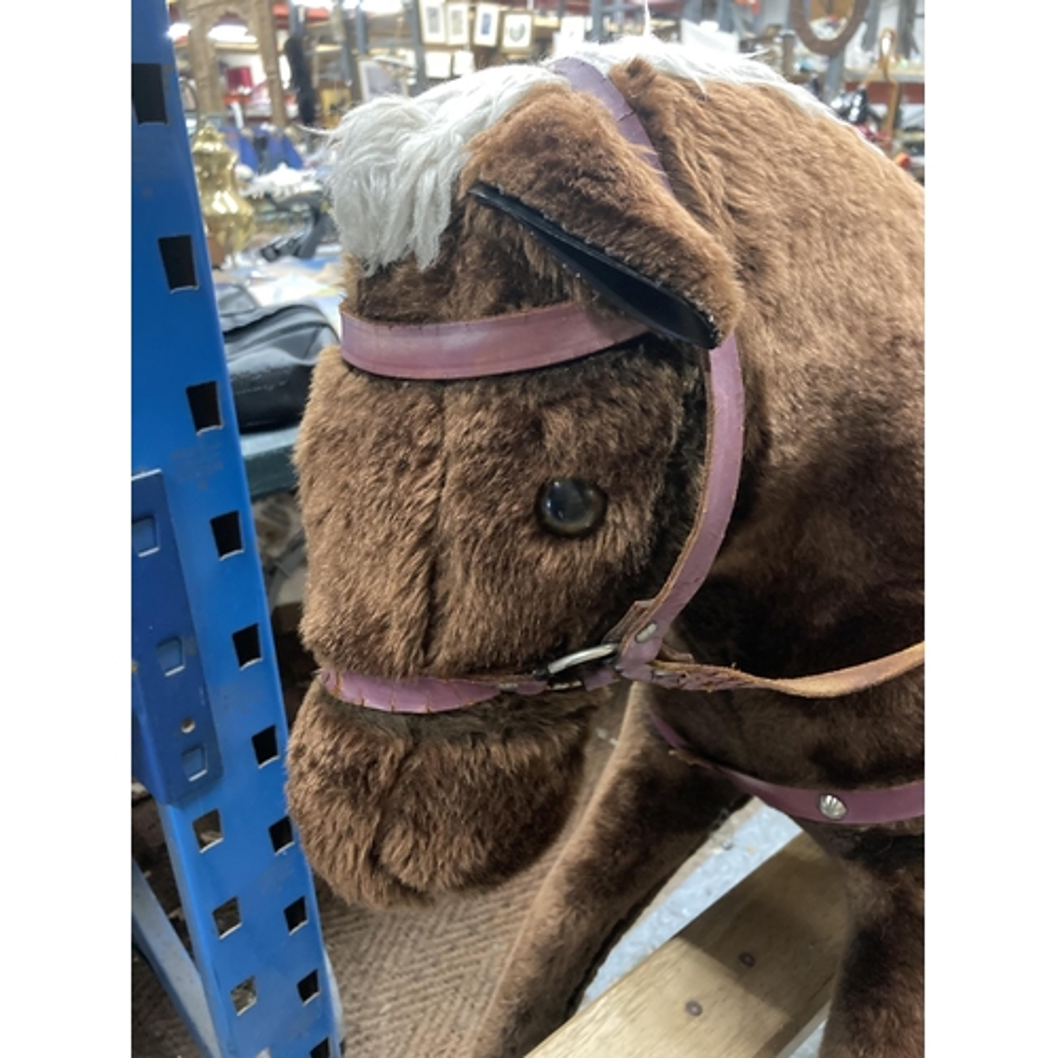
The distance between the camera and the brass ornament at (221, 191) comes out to 2.69 m.
